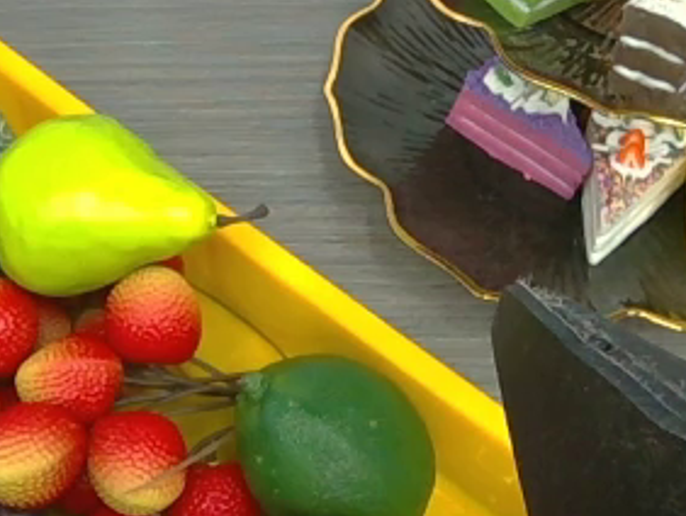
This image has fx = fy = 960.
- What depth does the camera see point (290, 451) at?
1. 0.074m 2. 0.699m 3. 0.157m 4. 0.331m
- 4
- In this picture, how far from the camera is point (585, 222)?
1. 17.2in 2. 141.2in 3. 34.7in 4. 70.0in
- 1
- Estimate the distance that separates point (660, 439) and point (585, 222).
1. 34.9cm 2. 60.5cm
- 1
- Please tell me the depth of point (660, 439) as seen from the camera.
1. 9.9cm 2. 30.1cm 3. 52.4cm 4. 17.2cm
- 1
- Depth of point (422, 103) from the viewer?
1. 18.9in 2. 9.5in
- 1
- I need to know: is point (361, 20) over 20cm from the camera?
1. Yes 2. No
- 1
